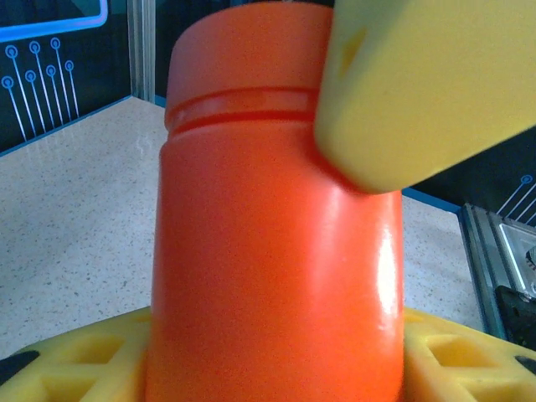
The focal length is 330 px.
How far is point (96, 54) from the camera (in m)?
0.598
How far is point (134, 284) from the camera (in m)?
0.358
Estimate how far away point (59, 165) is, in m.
0.481
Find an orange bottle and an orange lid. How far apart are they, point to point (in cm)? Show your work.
Orange bottle: at (278, 282), depth ≈ 5.0 cm
Orange lid: at (249, 46), depth ≈ 5.5 cm
Gap in the image plane ≈ 3.9 cm
Depth gap = 5.5 − 5.0 = 0.5 cm
Distance = √(gap in the image plane² + depth gap²) = √(3.9² + 0.5²) = 3.9 cm
